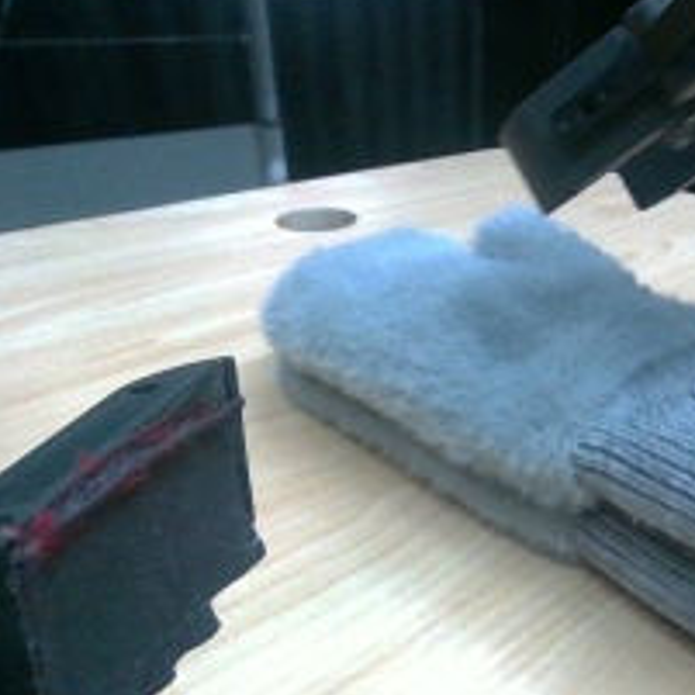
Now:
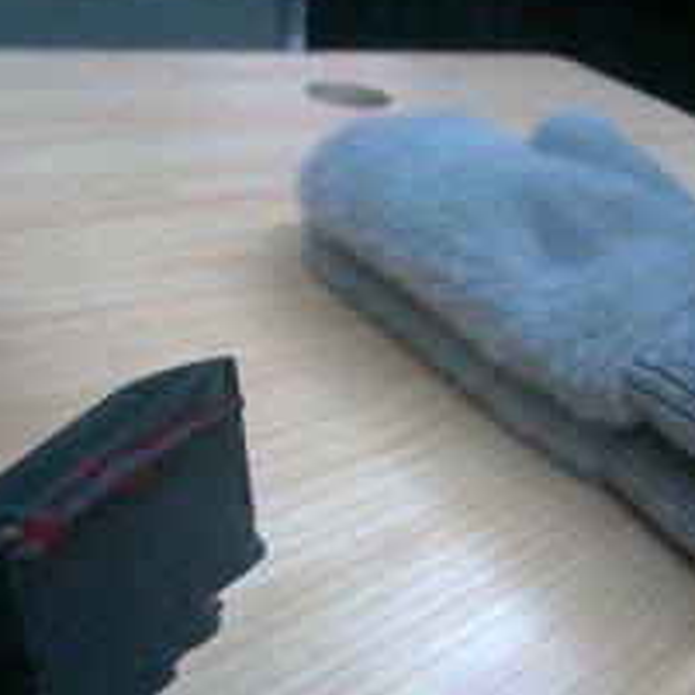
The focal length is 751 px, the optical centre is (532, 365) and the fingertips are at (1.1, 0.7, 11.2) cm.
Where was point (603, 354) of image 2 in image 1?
[551, 443]
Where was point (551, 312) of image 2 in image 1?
[500, 410]
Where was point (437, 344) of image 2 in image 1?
[408, 452]
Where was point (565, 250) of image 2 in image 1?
[507, 348]
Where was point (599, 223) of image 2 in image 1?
[536, 316]
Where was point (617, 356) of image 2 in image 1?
[564, 442]
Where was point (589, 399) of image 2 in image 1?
[547, 486]
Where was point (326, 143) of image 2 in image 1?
[283, 279]
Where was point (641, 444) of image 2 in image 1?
[607, 521]
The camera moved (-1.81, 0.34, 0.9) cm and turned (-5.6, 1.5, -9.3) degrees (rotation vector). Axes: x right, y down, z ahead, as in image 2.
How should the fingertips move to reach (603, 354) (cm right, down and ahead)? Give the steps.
Same point in image 1: (551, 443)
Lens distortion: small
Without the rotation = (551, 443) rotated by (5.6, -1.5, 9.3) degrees = (525, 370)
Disparity in x = 525 − 603 = -78 px
Pixels from centre = 525 − 532 = -7 px
Depth = (focal length × move right − pixels from centre × move ahead) ÷ disparity = (751 × (-1.81) − (-7) × 0.9) ÷ (-78) = (-1359.31 − (-6.3)) ÷ (-78) = -1353.01 ÷ (-78) = 17.3 cm
Right of the camera = (x − centre x) × depth ÷ focal length = (603 − 532) × 17.3 ÷ 751 = 1.6 cm
Down from the camera = (y − centre y) × depth ÷ focal length = (354 − 365) × 17.3 ÷ 751 = -0.3 cm
Offset = (right, down, depth) − fingertips = (1.6, -0.3, 17.3) − (1.1, 0.7, 11.2) = (0.5, -1.0, 6.1) cm
If I closed now, would that point be between the fingertips? no
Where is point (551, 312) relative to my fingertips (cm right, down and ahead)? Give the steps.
Same point in image 1: (500, 410)
Lens distortion: small
Without the rotation = (500, 410) rotated by (5.6, -1.5, 9.3) degrees = (479, 329)
Disparity in x = 479 − 551 = -72 px
Pixels from centre = 479 − 532 = -53 px
Depth = (focal length × move right − pixels from centre × move ahead) ÷ disparity = (751 × (-1.81) − (-53) × 0.9) ÷ (-72) = (-1359.31 − (-47.7)) ÷ (-72) = -1311.61 ÷ (-72) = 18.2 cm
Right of the camera = (x − centre x) × depth ÷ focal length = (551 − 532) × 18.2 ÷ 751 = 0.5 cm
Down from the camera = (y − centre y) × depth ÷ focal length = (312 − 365) × 18.2 ÷ 751 = -1.3 cm
Offset = (right, down, depth) − fingertips = (0.5, -1.3, 18.2) − (1.1, 0.7, 11.2) = (-0.6, -2.0, 7.0) cm
If I closed now, would that point be between the fingertips? no
